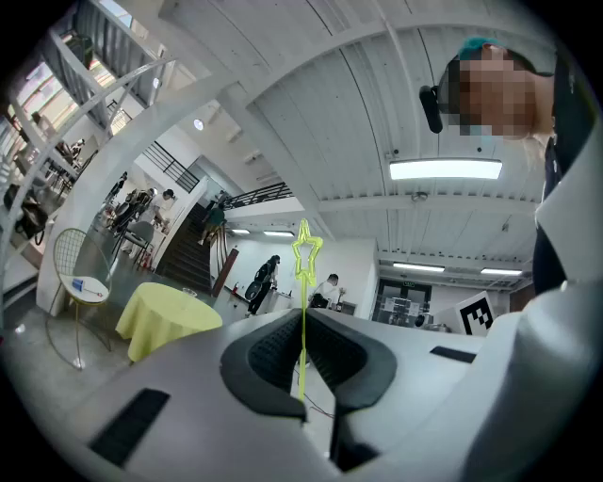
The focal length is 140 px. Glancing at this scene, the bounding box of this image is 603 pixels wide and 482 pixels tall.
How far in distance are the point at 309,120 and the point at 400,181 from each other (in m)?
1.423

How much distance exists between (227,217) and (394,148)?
5148 millimetres

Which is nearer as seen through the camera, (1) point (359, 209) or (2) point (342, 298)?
(1) point (359, 209)

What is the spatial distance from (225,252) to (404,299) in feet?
19.019

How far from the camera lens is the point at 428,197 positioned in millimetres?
1542

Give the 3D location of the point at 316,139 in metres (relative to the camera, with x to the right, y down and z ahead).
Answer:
(0.173, -1.291, 1.595)

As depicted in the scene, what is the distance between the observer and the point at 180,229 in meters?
2.332

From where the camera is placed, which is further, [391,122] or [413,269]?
[413,269]

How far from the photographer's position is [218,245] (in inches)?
164.27

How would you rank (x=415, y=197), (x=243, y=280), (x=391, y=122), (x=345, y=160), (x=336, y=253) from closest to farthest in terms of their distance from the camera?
(x=391, y=122) < (x=415, y=197) < (x=345, y=160) < (x=336, y=253) < (x=243, y=280)

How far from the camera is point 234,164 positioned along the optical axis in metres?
6.737

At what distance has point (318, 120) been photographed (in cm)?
135.3

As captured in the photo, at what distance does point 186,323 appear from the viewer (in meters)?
0.548

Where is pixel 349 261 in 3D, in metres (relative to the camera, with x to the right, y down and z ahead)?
(1.042, 0.465, 3.085)

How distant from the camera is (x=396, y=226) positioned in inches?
96.34

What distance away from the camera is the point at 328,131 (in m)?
1.445

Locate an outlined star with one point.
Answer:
(306, 253)

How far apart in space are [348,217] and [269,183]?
6.126m
